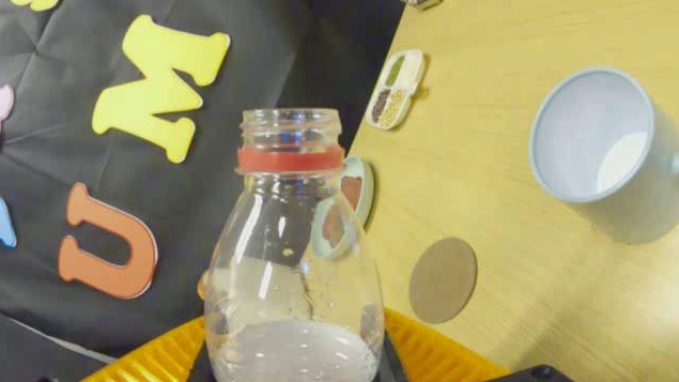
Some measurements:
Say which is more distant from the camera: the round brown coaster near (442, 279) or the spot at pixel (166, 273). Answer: the spot at pixel (166, 273)
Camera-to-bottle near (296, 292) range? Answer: approximately 93 millimeters
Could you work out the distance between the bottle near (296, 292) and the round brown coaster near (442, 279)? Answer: approximately 284 millimeters
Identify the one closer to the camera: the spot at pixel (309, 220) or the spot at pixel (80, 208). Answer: the spot at pixel (309, 220)
